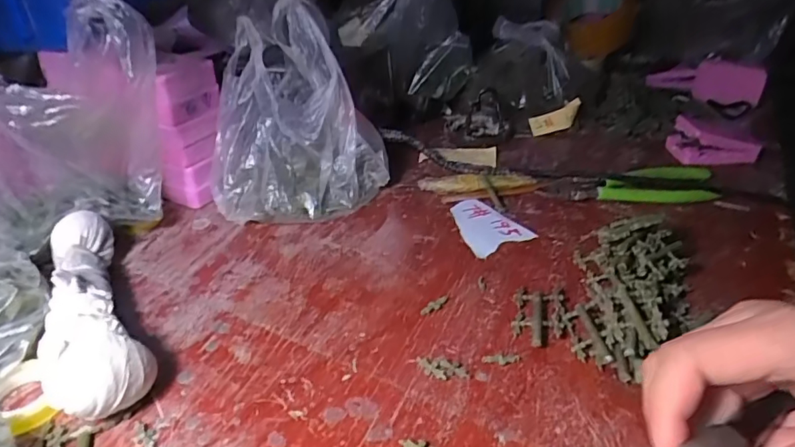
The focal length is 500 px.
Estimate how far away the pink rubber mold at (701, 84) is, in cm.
64.3
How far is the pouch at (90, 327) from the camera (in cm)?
28.2
